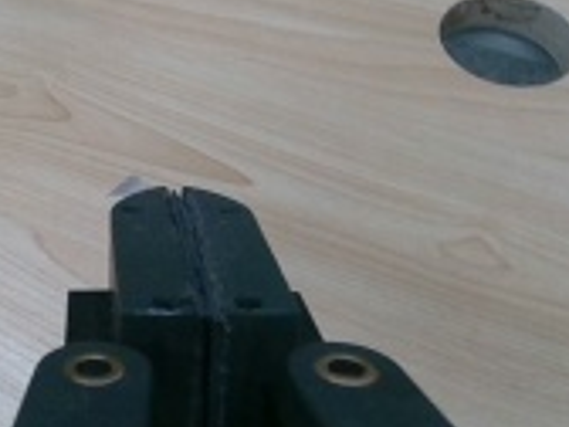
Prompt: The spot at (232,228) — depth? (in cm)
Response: 10.5 cm.

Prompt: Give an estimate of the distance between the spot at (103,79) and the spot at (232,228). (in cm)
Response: 18.7 cm.

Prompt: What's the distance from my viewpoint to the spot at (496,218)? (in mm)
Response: 257 mm.

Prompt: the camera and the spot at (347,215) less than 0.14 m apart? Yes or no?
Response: No.

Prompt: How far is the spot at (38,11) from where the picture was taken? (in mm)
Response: 290 mm.

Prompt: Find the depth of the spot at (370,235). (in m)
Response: 0.249 m.

